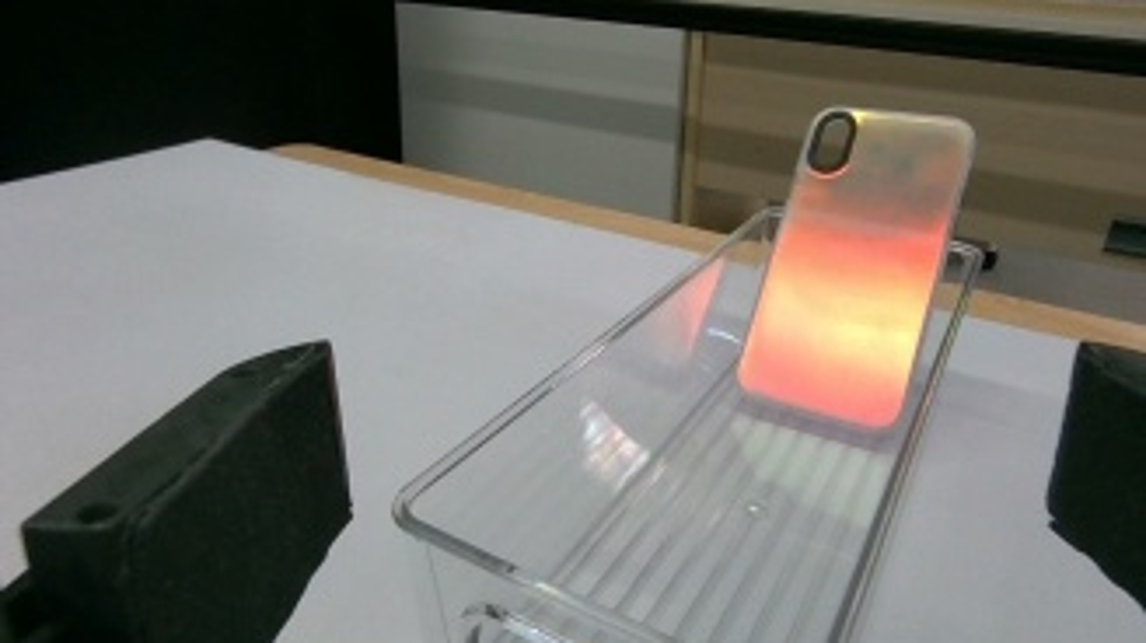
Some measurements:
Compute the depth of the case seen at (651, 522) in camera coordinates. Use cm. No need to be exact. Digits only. 27
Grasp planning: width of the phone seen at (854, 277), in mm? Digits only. 70
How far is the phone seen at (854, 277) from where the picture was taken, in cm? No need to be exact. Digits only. 33
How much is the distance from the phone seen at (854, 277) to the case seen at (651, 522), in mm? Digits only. 142
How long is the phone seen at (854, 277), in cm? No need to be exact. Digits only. 14
